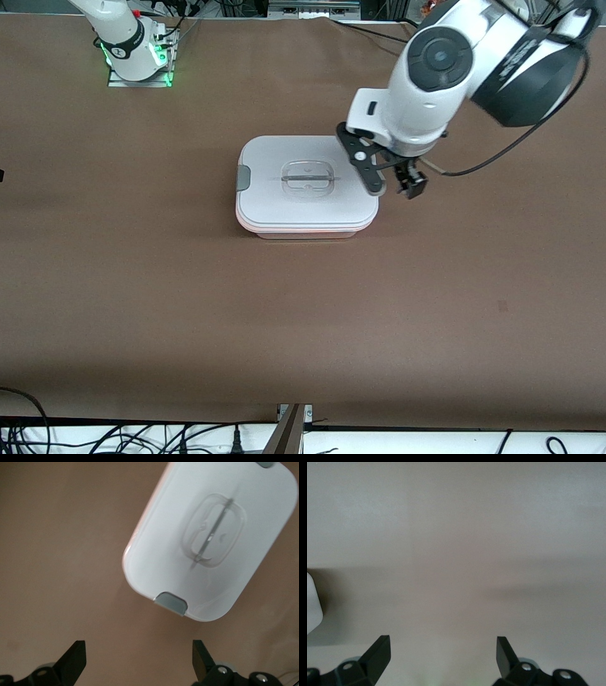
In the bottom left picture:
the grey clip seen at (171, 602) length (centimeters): 6.1
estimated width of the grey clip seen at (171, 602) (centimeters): 2.9
